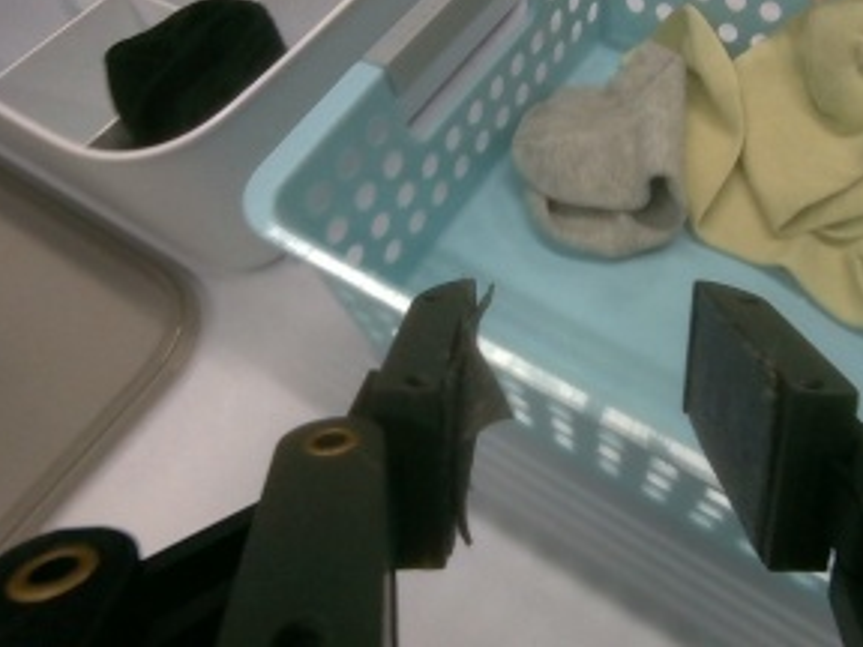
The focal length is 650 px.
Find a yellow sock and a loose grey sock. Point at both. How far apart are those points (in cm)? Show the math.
Yellow sock: at (816, 154), depth ~ 24.9 cm
Loose grey sock: at (603, 166), depth ~ 25.5 cm
Offset in the image plane ~ 8.1 cm
Depth offset = 25.5 - 24.9 = 0.6 cm
Total distance = sqrt(offset in the image plane**2 + depth offset**2) = sqrt(8.1**2 + 0.6**2) = 8.1 cm
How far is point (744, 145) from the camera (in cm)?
25.9
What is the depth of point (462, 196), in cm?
26.5
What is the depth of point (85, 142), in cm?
29.0
